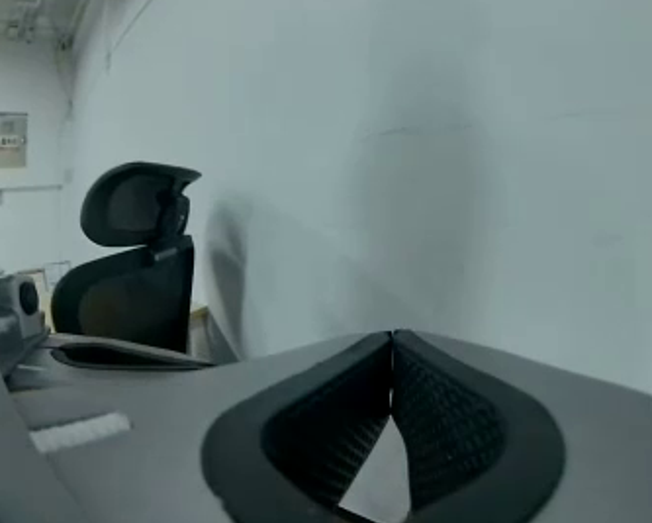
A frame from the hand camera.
The spot at pixel 537,149 is how far from the camera?
I'd say 34.5 cm.
How far apart, point to point, are the spot at pixel 308,167 and the spot at pixel 226,114?
That's roughly 37.2 cm.
What depth does the camera see the spot at pixel 226,114 at?
Close to 80.5 cm.
Looking at this photo, is the spot at pixel 598,75 or the spot at pixel 461,0 farther from where the picture was taken?
That would be the spot at pixel 461,0.
Depth estimate for the spot at pixel 308,167, please.
It's 64.3 cm away.
how far away is the spot at pixel 145,267 from the camera in this shot
It's about 68.5 cm away.
Camera distance of the spot at pixel 288,104?
Somewhere near 63.9 cm.
